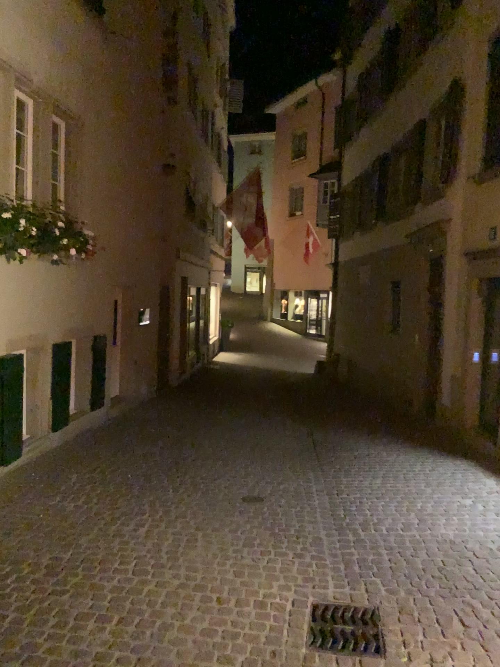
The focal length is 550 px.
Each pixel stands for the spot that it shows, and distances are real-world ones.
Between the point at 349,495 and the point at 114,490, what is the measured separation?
2.09m

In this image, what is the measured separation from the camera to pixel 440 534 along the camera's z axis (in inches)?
163

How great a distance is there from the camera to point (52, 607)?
9.75 ft

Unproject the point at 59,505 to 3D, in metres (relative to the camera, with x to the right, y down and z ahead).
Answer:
(-1.53, 1.45, 4.48)

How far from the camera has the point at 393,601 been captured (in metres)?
3.23

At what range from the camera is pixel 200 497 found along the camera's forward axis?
15.7 feet

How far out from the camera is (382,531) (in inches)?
165

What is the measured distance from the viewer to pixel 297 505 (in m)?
4.70

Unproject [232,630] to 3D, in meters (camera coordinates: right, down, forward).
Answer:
(-0.09, 1.59, 2.89)

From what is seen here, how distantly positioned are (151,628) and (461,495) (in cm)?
321

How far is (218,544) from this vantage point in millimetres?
3877

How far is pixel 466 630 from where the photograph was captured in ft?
9.75

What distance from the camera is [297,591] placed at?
332cm

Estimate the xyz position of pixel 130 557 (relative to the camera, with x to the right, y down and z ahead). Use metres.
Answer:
(-0.77, 1.51, 3.61)
